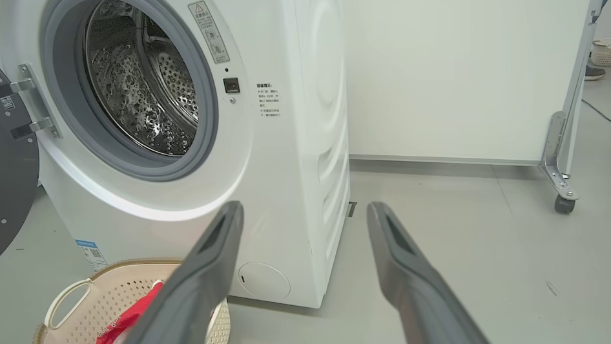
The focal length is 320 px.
In camera coordinates, the point at column 393, row 79 has a depth of 97.2 centimeters.
The camera is separated from the point at column 472, row 137 by 99.2 centimeters.
The point at column 385, row 158 lies at roughly 110.4 centimeters from the camera.
The range from the camera to the point at column 11, row 164 is 51.1 centimeters.
